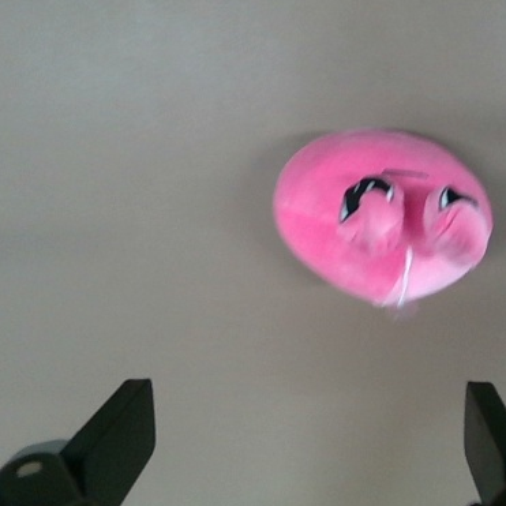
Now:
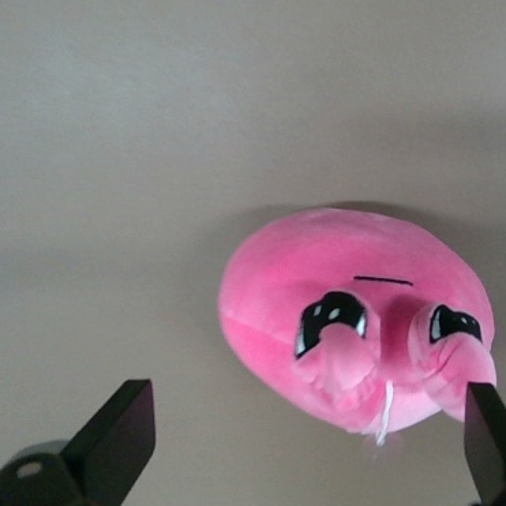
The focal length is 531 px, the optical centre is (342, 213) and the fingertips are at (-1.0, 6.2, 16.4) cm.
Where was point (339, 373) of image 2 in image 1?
[374, 222]
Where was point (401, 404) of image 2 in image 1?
[418, 268]
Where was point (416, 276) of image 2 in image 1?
[431, 170]
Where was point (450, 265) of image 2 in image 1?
[459, 168]
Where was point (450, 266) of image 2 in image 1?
[459, 169]
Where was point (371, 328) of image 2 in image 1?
[396, 199]
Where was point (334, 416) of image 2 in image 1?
[365, 283]
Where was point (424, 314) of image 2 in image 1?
[436, 192]
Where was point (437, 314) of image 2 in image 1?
[445, 191]
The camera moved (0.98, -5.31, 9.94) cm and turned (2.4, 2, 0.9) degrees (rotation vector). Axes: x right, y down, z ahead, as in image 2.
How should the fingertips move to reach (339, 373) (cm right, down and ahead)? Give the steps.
In image 1: (374, 222)
Lens distortion: small
Without the rotation = (374, 222) rotated by (-2.4, -2, -0.9) degrees = (356, 244)
Disparity in y = 244 - 373 = -129 px
Pixels from centre = 244 - 213 = 31 px
Depth = (focal length * move down - pixels from centre * move ahead) / disparity = (531 * (-5.31) - 31 * 9.94) / (-129) = (-2819.61 - 308.14) / (-129) = -3127.75 / (-129) = 24.2 cm
Right of the camera = (x - centre x) * depth / focal length = (339 - 342) * 24.2 / 531 = -0.1 cm
Down from the camera = (y - centre y) * depth / focal length = (373 - 213) * 24.2 / 531 = 7.3 cm
From the fingertips = (right, down, depth) - fingertips = (-0.1, 7.3, 24.2) - (-1.0, 6.2, 16.4) = (0.9, 1.1, 7.8) cm
If I closed now, would that point be between the fingertips? no
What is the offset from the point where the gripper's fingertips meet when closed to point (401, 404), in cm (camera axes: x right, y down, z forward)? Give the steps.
In image 1: (418, 268)
Lens distortion: small
Without the rotation = (418, 268) rotated by (-2.4, -2, -0.9) degrees = (401, 289)
Disparity in y = 289 - 404 = -115 px
Pixels from centre = 289 - 213 = 76 px
Depth = (focal length * move down - pixels from centre * move ahead) / disparity = (531 * (-5.31) - 76 * 9.94) / (-115) = (-2819.61 - 755.44) / (-115) = -3575.05 / (-115) = 31.1 cm
Right of the camera = (x - centre x) * depth / focal length = (401 - 342) * 31.1 / 531 = 3.5 cm
Down from the camera = (y - centre y) * depth / focal length = (404 - 213) * 31.1 / 531 = 11.2 cm
From the fingertips = (right, down, depth) - fingertips = (3.5, 11.2, 31.1) - (-1.0, 6.2, 16.4) = (4.5, 5.0, 14.7) cm
If I closed now, would that point be between the fingertips? no
